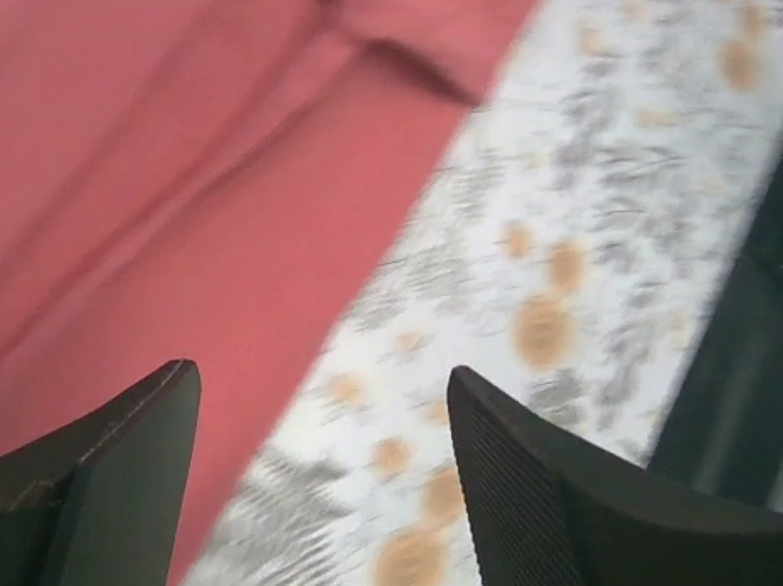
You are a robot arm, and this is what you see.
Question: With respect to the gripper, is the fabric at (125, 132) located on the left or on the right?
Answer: I'd say left.

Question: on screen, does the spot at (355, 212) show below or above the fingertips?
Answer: In the picture, the spot at (355, 212) is above the fingertips.

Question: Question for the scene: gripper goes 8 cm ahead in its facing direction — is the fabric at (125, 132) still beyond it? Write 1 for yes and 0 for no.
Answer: 1

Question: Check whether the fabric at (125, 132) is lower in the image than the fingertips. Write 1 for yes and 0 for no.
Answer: 0.

